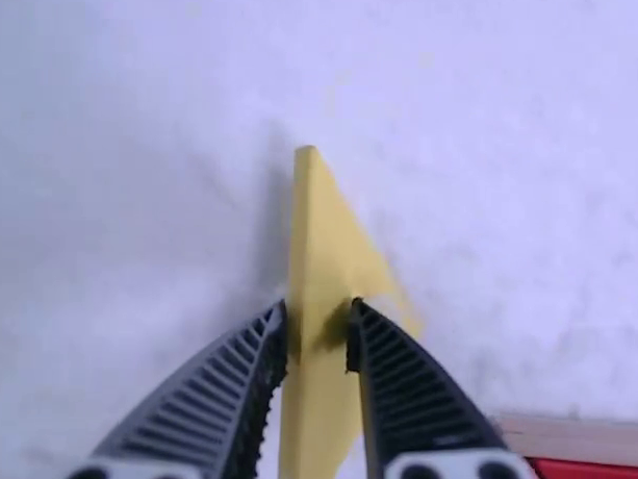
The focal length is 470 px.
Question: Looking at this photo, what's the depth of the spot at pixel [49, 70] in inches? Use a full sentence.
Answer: Seen from the camera, the spot at pixel [49, 70] lies at a depth of 4.9 inches.

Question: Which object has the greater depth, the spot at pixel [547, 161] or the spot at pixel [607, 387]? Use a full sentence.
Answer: Comparing how far the spot at pixel [547, 161] and the spot at pixel [607, 387] are from the camera, the farther is the spot at pixel [607, 387].

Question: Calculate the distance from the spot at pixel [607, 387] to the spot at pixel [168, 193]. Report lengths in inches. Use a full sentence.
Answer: The estimated distance from the spot at pixel [168, 193] to the spot at pixel [607, 387] is 6.0 inches.

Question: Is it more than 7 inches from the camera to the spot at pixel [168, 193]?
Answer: no

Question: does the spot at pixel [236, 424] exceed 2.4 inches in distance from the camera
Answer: yes

